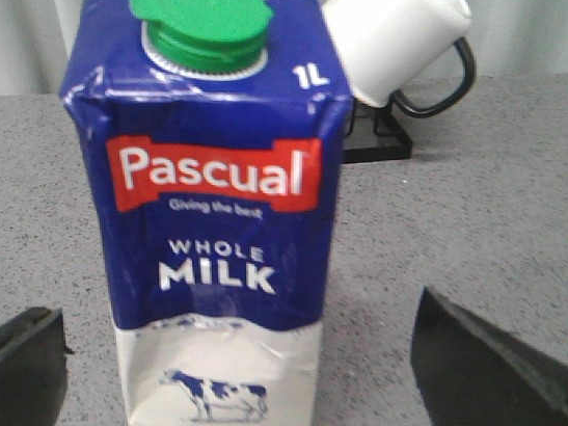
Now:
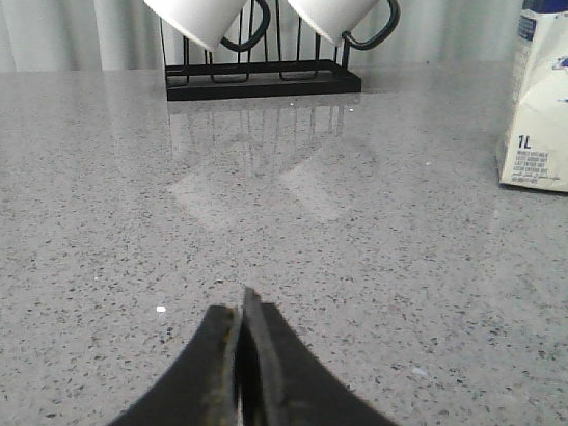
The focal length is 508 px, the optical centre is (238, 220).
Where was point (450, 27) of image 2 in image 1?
[522, 28]
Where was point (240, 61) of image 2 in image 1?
hidden
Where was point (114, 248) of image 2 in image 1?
out of view
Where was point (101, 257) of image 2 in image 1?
out of view
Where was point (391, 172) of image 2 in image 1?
hidden
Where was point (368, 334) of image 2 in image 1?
out of view
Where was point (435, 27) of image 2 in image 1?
[503, 28]
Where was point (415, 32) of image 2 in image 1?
[477, 35]
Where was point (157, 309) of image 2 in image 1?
out of view
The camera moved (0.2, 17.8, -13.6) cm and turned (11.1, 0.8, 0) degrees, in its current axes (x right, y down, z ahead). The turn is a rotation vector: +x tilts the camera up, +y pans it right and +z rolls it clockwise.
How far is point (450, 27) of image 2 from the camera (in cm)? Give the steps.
Same point in image 1: (522, 28)
Lens distortion: small
Corrected for the turn = (522, 28) rotated by (-11.1, -0.8, 0) degrees = (499, 135)
Shift in y = 135 - 27 = 108 px
Pixels from centre = 135 - 220 = -85 px
Depth = (focal length * move down - pixels from centre * move ahead) / shift = (508 * 17.8 - (-85) * (-13.6)) / 108 = (9042.4 - 1156) / 108 = 7886.4 / 108 = 73.0 cm
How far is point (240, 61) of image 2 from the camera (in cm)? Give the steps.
Same point in image 1: hidden, so can't triangulate
Depth by eye: about 69.2 cm
